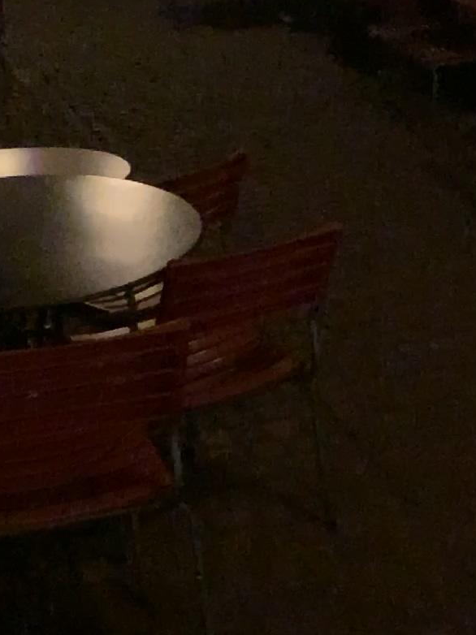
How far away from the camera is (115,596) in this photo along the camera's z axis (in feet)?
8.92

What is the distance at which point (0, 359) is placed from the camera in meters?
2.03

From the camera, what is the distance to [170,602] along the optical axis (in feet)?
8.88

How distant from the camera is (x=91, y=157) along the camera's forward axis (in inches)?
123

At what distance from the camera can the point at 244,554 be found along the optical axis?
288 centimetres

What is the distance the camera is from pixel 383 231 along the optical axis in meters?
4.84

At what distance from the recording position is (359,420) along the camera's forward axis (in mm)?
3466

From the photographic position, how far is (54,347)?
6.84 feet

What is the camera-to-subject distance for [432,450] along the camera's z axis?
3.31m
